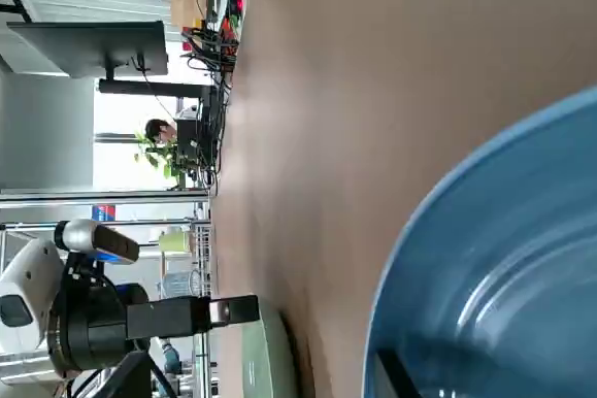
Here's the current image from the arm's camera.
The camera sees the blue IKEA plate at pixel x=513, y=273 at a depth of 0.111 metres.
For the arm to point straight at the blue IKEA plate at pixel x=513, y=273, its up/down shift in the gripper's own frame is 0.043 metres up.
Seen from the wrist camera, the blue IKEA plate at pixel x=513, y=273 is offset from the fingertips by 0.072 metres right.
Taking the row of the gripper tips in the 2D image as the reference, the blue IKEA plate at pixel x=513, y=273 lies above it.
